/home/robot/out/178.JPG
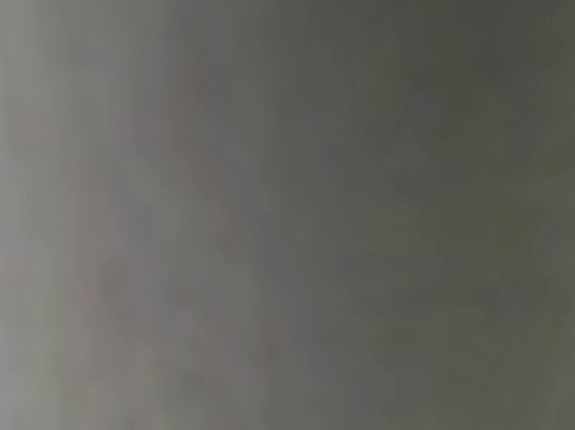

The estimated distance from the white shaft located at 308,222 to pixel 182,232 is 0.7 cm.
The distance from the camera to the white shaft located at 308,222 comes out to 4.5 cm.
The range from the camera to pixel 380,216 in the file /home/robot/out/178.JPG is 4.6 cm.
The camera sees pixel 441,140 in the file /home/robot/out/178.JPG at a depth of 4.4 cm.
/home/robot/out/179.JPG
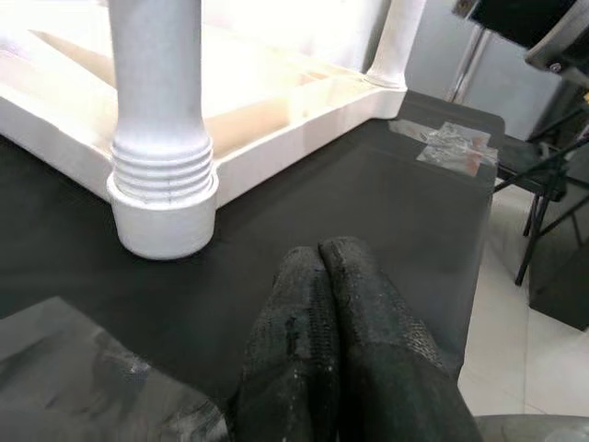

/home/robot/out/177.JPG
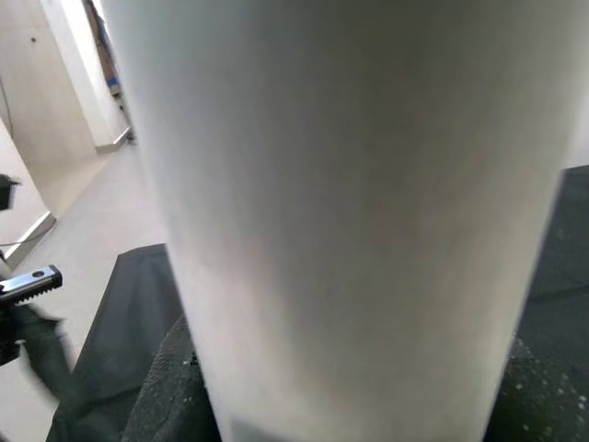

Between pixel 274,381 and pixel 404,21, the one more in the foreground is pixel 404,21.
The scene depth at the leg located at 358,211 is 4.6 cm.
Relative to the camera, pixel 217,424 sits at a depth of 6.7 cm.
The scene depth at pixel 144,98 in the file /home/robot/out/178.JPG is 4.3 cm.
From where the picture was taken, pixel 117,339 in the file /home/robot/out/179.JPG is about 15.8 cm away.
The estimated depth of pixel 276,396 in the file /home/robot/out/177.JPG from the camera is 6.2 cm.
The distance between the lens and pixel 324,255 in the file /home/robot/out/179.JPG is 8.5 cm.
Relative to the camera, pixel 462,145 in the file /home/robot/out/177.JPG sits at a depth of 4.3 cm.
